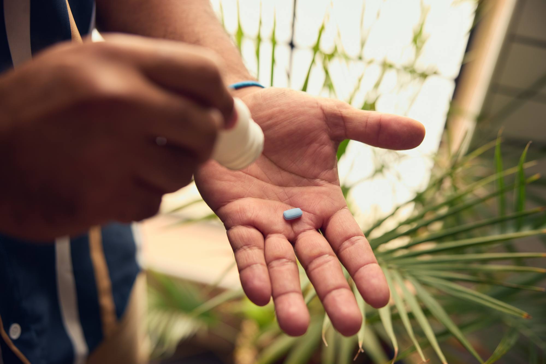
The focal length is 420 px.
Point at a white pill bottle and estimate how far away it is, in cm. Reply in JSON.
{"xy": [239, 140], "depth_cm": 24.6}
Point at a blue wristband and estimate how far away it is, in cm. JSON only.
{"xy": [245, 84], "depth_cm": 37.6}
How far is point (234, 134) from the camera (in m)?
0.241
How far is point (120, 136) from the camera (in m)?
0.191
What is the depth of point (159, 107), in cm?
19.0
